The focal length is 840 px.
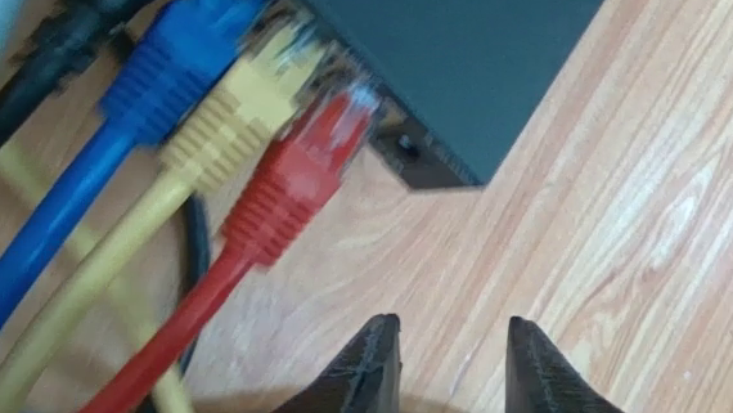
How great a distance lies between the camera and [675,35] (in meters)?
0.234

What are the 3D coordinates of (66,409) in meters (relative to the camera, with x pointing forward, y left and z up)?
(0.196, 0.068, -0.046)

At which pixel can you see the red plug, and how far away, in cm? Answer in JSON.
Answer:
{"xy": [298, 174], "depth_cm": 15.3}

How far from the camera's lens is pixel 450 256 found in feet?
0.730

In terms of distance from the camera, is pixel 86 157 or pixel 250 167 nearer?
pixel 86 157

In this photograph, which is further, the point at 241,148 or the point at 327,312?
the point at 327,312

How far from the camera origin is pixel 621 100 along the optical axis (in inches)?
9.13

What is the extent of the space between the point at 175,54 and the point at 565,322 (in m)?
0.146

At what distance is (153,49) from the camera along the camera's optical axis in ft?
0.466

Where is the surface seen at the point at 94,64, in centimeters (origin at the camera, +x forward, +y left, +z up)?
(18.4, 5.6, 3.0)

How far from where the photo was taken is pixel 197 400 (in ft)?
0.677

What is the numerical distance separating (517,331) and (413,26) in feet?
0.192

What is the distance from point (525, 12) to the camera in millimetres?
167

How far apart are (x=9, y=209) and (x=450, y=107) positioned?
95mm

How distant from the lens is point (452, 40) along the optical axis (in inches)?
6.23

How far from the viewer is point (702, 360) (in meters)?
0.265

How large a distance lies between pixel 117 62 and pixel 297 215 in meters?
0.059

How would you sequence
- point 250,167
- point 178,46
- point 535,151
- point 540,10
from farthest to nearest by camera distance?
1. point 535,151
2. point 250,167
3. point 540,10
4. point 178,46
